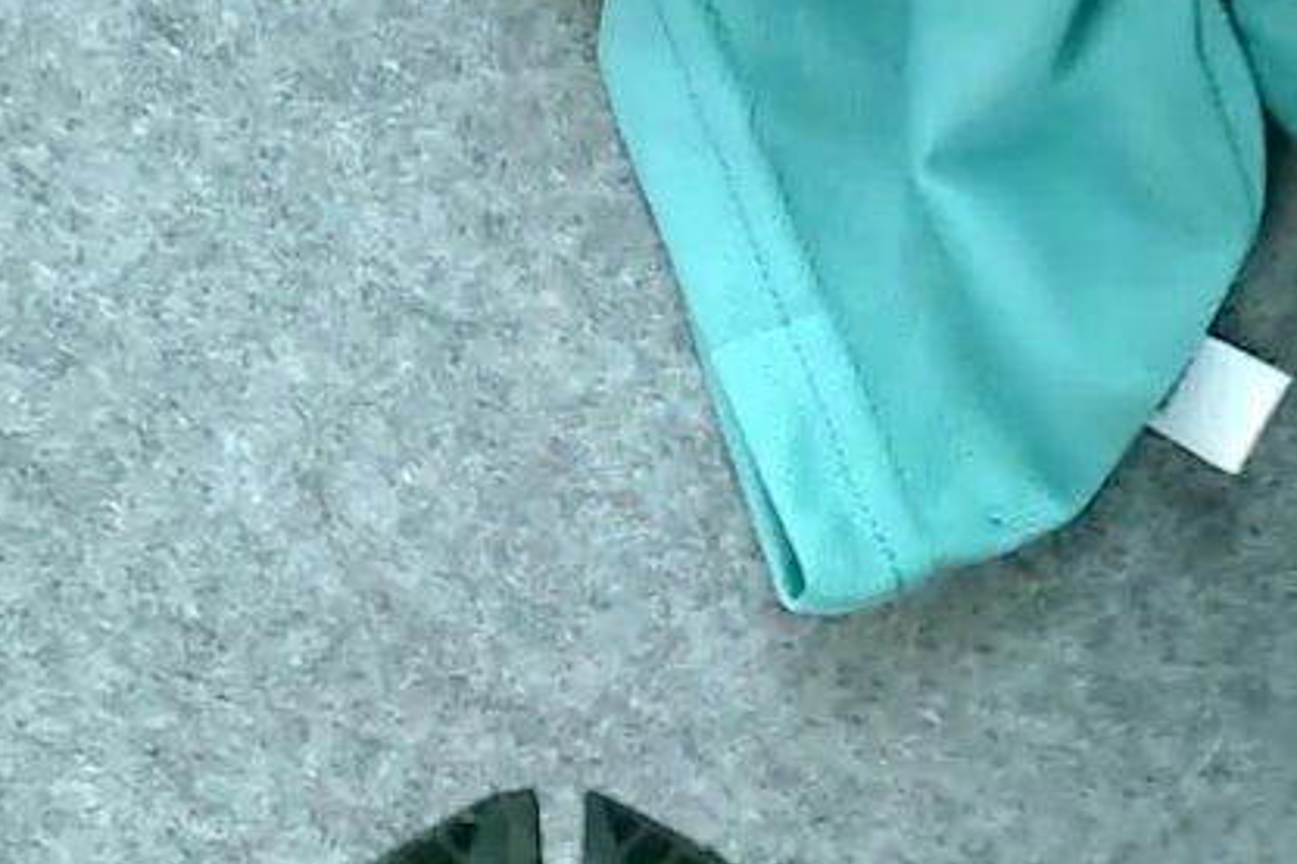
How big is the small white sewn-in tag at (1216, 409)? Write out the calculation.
Real size ≈ 1.3 cm
Opposite edges: (1193, 451), (1248, 353)
Size in the image = √((1248 − 1193)² + (451 − 353)²) = 112 px
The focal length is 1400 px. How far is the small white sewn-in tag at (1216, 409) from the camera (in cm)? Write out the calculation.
Depth = focal length × real size ÷ size in the image = 1400 × 1.3 ÷ 112 = 16.2 cm
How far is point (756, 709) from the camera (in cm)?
21.0
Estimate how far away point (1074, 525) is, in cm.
19.6
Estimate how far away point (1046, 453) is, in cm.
18.5
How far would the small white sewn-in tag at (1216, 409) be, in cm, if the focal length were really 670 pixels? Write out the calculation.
Depth = focal length × real size ÷ size in the image = 670 × 1.3 ÷ 112 = 7.8 cm
